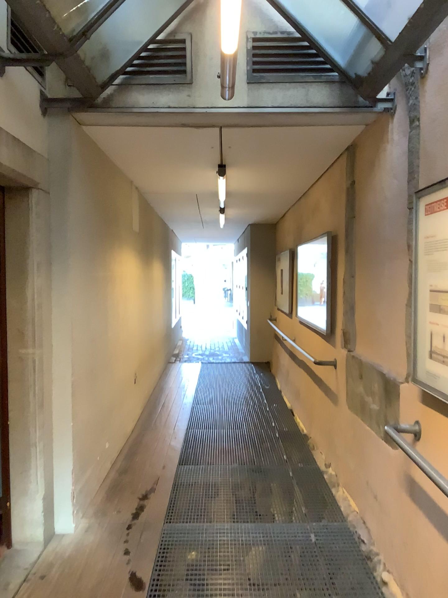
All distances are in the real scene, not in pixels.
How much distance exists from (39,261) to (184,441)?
8.45 feet

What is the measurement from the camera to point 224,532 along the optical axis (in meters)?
3.12

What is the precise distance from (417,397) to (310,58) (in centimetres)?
205

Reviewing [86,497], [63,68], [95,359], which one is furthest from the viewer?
[95,359]

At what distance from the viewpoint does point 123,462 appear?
4.23 m

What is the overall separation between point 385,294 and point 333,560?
5.09ft

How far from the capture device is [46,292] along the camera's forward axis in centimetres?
296

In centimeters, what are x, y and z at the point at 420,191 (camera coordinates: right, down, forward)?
(87, -47, 224)

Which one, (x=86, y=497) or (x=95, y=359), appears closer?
(x=86, y=497)

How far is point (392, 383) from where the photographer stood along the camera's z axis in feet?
9.39

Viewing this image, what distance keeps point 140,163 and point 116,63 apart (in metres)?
1.44

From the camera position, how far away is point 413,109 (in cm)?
245

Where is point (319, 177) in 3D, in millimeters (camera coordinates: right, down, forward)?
(897, -1132, 4727)

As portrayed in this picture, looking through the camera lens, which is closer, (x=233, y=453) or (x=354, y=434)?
(x=354, y=434)

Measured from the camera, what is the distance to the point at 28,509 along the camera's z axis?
9.59 ft

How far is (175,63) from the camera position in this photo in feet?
9.95

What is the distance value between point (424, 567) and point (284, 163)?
10.4 ft

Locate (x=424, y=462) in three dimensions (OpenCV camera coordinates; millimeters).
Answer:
(803, 664, 2008)

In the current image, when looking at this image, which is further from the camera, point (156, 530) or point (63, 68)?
point (156, 530)

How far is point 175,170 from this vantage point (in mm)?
4539

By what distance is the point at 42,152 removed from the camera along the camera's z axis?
2857 millimetres

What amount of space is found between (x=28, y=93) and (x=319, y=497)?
3228 mm

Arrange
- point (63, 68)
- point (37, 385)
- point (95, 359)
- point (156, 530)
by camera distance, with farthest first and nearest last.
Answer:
point (95, 359), point (156, 530), point (37, 385), point (63, 68)
